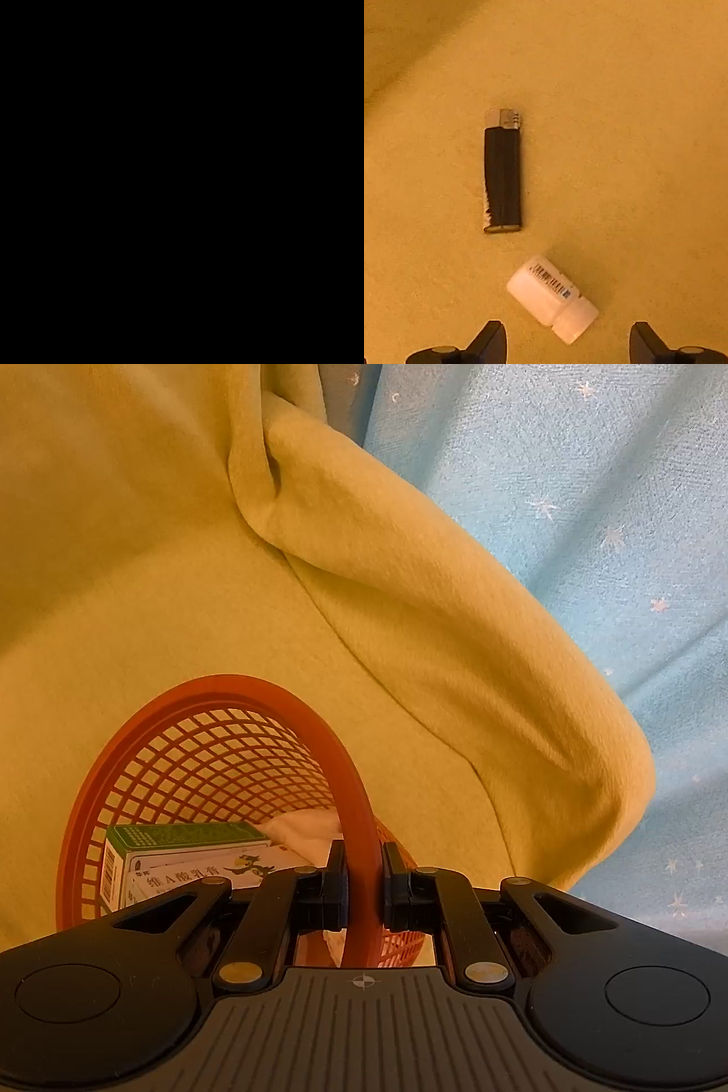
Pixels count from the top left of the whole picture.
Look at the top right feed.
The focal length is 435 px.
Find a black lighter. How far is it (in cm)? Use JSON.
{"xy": [504, 173], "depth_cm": 28.3}
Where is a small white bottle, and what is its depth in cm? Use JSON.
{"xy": [553, 298], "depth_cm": 24.8}
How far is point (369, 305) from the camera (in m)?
0.26
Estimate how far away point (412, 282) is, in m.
0.27
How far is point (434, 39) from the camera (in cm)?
33.1
